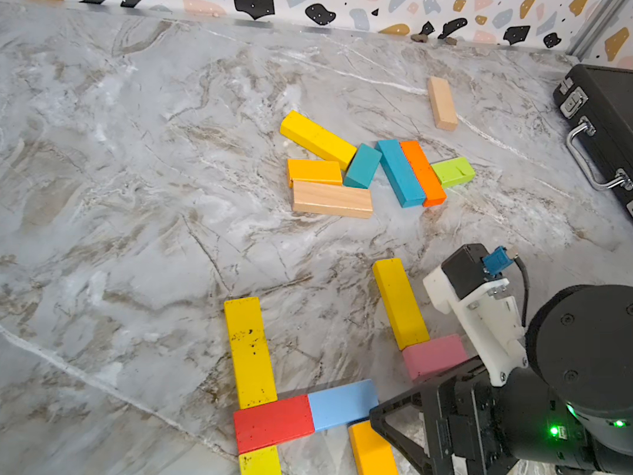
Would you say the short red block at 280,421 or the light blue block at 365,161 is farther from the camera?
the light blue block

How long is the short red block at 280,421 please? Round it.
2 inches

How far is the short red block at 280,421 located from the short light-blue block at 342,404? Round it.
2 inches

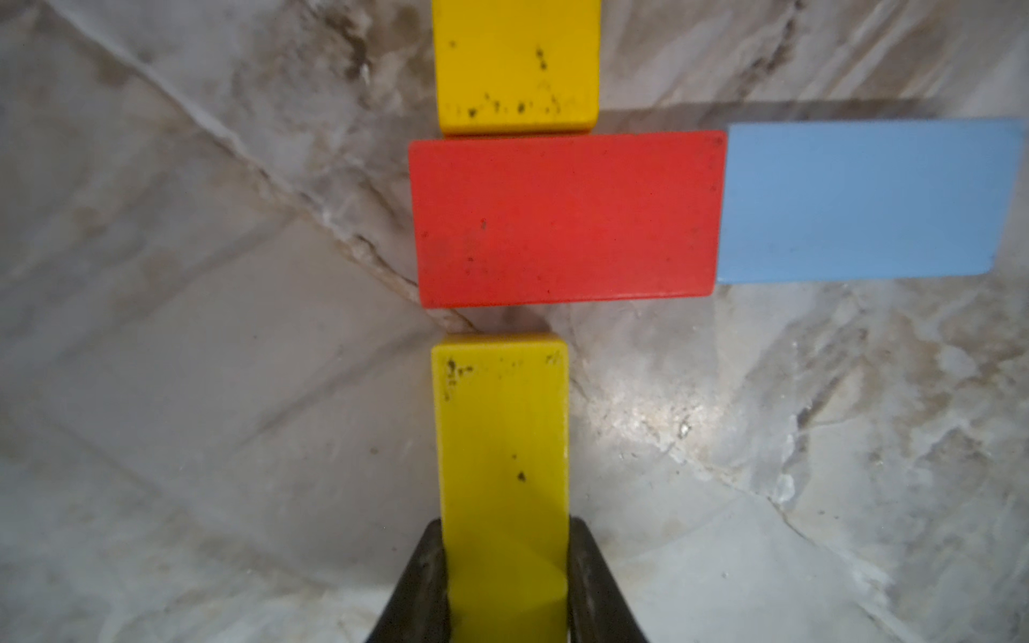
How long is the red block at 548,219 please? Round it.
2 inches

